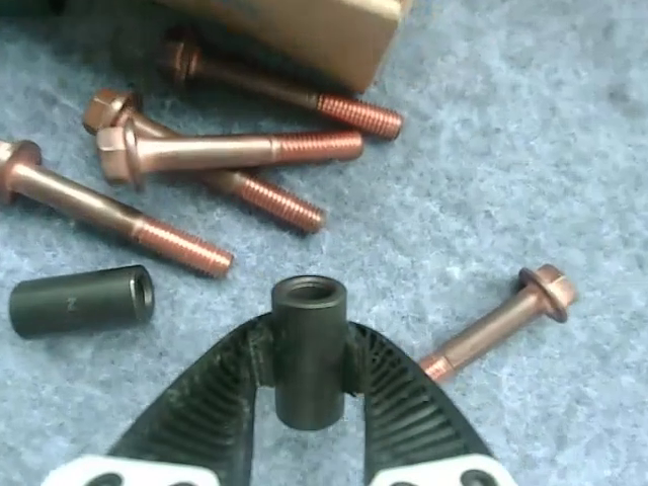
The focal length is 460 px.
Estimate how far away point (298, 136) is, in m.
0.137
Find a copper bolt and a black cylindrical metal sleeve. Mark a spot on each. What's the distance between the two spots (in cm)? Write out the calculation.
Copper bolt: at (548, 294), depth ~ 13.9 cm
Black cylindrical metal sleeve: at (108, 298), depth ~ 12.7 cm
Gap in the image plane ~ 12.8 cm
Depth gap = 13.9 - 12.7 = 1.2 cm
Total distance = sqrt(gap in the image plane**2 + depth gap**2) = sqrt(12.8**2 + 1.2**2) = 12.9 cm
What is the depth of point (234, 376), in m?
0.100
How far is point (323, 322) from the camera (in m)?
0.109
